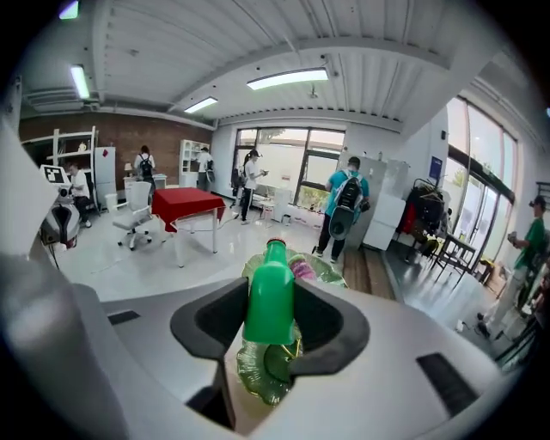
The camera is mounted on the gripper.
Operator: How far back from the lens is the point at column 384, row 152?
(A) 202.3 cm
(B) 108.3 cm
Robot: A
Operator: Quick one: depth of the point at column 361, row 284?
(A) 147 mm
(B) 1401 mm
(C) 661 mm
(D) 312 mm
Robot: B
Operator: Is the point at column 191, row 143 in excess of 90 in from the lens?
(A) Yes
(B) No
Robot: A
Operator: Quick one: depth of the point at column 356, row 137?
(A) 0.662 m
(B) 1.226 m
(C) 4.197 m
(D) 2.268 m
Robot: D
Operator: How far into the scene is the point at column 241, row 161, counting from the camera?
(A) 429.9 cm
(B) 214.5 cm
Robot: A
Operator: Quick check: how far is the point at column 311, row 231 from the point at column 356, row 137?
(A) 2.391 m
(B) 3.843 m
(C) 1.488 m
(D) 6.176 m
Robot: A
